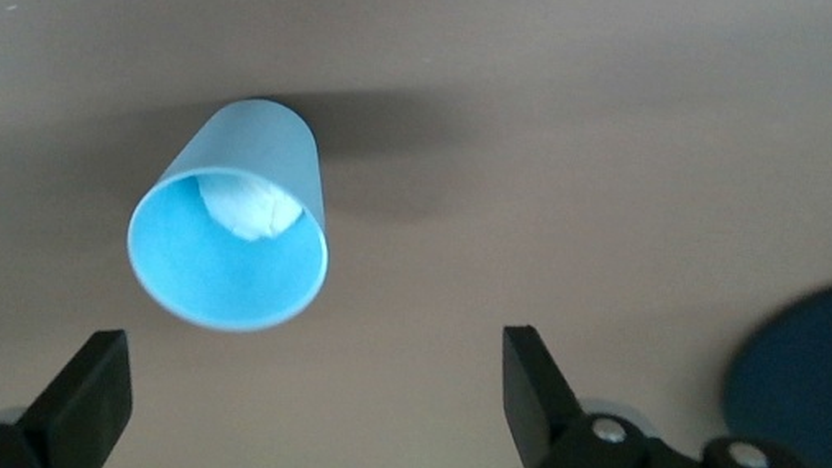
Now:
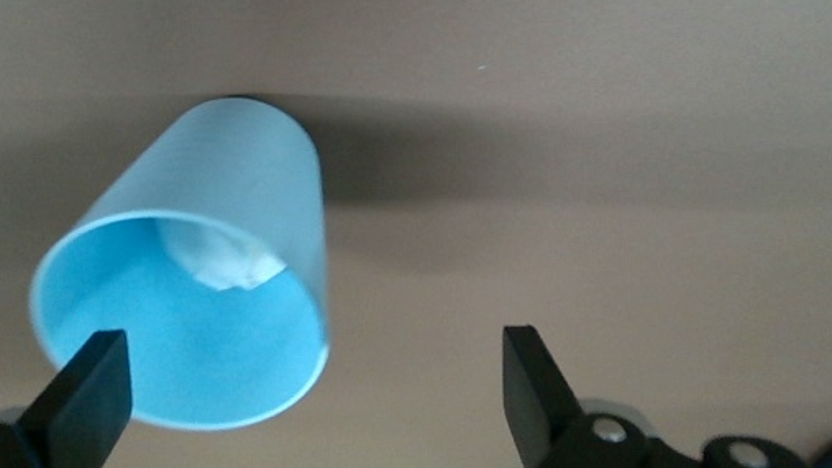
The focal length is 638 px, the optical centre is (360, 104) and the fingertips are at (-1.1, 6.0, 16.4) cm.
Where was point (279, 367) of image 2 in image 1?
[295, 285]
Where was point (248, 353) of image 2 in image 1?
[273, 280]
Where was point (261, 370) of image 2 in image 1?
[283, 289]
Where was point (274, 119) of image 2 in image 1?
[282, 113]
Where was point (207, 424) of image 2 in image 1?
[248, 323]
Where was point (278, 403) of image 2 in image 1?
[296, 307]
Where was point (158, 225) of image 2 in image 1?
[203, 198]
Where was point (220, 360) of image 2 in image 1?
[254, 285]
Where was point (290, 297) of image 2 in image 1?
[301, 238]
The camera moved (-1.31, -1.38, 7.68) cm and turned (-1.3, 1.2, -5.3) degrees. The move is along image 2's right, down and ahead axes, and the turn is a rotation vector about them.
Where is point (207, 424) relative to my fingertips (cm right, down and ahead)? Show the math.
Same point in image 1: (248, 323)
Lens distortion: small
Without the rotation = (248, 323) rotated by (1.3, -1.2, 5.3) degrees = (216, 296)
Parallax in y = 296 − 424 = -128 px
Pixels from centre = 296 − 104 = 192 px
Depth = (focal length × move down − pixels from centre × move ahead) ÷ parallax = (638 × (-1.38) − 192 × 7.68) ÷ (-128) = (-880.44 − 1474.56) ÷ (-128) = -2355 ÷ (-128) = 18.4 cm
Right of the camera = (x − centre x) × depth ÷ focal length = (207 − 360) × 18.4 ÷ 638 = -4.4 cm
Down from the camera = (y − centre y) × depth ÷ focal length = (424 − 104) × 18.4 ÷ 638 = 9.2 cm
Offset = (right, down, depth) − fingertips = (-4.4, 9.2, 18.4) − (-1.1, 6.0, 16.4) = (-3.3, 3.2, 2.0) cm
If I closed now, would that point be between the fingertips? no
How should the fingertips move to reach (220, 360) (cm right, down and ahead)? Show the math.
Same point in image 1: (254, 285)
Lens distortion: small
Without the rotation = (254, 285) rotated by (1.3, -1.2, 5.3) degrees = (225, 259)
Parallax in y = 259 − 360 = -101 px
Pixels from centre = 259 − 104 = 155 px
Depth = (focal length × move down − pixels from centre × move ahead) ÷ parallax = (638 × (-1.38) − 155 × 7.68) ÷ (-101) = (-880.44 − 1190.4) ÷ (-101) = -2070.84 ÷ (-101) = 20.5 cm
Right of the camera = (x − centre x) × depth ÷ focal length = (220 − 360) × 20.5 ÷ 638 = -4.5 cm
Down from the camera = (y − centre y) × depth ÷ focal length = (360 − 104) × 20.5 ÷ 638 = 8.2 cm
Offset = (right, down, depth) − fingertips = (-4.5, 8.2, 20.5) − (-1.1, 6.0, 16.4) = (-3.4, 2.2, 4.1) cm
If I closed now, would that point be between the fingertips? no
